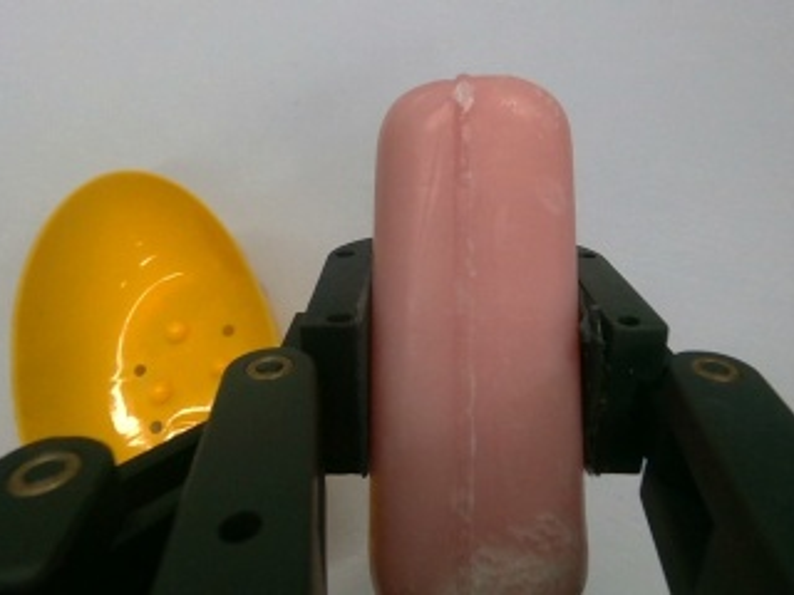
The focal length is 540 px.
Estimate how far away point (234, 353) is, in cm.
18.5
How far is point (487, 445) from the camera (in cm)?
7.5
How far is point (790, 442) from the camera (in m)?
0.061
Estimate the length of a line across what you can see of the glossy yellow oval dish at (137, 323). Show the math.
Actual size: about 7.9 cm
Edge pixels: (17, 430), (219, 221)
Size in pixels = sqrt((219 - 17)^2 + (430 - 221)^2) = 291 px
